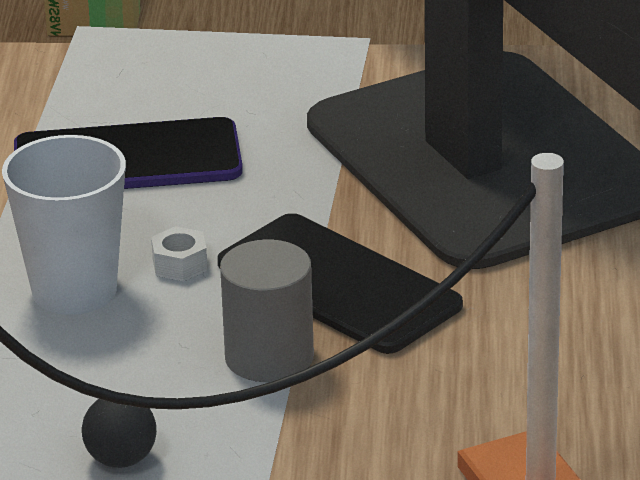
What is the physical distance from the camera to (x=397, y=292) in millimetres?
1765

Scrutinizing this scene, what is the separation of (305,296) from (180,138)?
0.267 m

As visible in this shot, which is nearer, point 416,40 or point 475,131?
point 475,131

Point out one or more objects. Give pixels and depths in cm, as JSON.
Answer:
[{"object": "ball", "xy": [118, 433], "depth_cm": 161.4}, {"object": "phone", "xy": [358, 284], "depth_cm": 177.3}]

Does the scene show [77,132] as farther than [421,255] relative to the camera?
Yes

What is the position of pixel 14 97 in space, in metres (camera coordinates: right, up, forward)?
(-0.207, 0.097, 1.987)

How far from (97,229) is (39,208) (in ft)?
0.126

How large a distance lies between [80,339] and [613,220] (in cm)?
34.3

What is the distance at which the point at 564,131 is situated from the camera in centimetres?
191.3

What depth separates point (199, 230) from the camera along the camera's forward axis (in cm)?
184.3

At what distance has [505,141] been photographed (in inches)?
74.96

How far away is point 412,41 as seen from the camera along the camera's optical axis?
3.270m

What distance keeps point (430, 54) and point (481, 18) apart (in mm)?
67

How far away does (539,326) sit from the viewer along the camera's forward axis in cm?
152.3

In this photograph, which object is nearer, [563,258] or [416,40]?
[563,258]

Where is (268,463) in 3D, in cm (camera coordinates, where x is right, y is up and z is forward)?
(-2.9, -12.5, 164.1)

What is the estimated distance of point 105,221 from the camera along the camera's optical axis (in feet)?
5.690

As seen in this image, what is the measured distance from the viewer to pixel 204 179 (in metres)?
1.887
